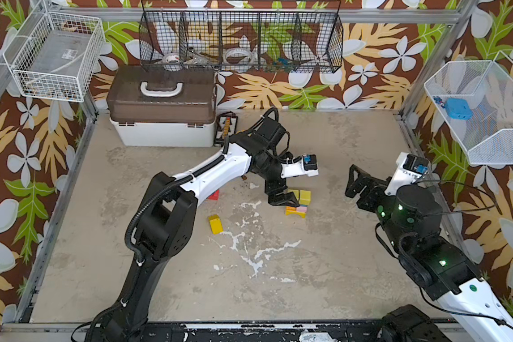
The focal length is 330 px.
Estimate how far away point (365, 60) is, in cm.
109.7
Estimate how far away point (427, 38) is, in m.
1.031
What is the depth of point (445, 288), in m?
0.494
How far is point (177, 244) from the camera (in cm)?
56.2
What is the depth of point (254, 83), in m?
1.174
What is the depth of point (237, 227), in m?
0.943
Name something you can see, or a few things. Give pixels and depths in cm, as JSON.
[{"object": "aluminium corner frame post", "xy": [462, 11], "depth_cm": 93.5}, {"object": "blue object in basket", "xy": [459, 108], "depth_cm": 87.2}, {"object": "black base rail", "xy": [361, 341], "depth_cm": 75.5}, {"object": "yellow wooden block", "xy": [215, 222], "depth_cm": 93.2}]
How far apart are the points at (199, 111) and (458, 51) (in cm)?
80.7
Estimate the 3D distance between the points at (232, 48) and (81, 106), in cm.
61.0
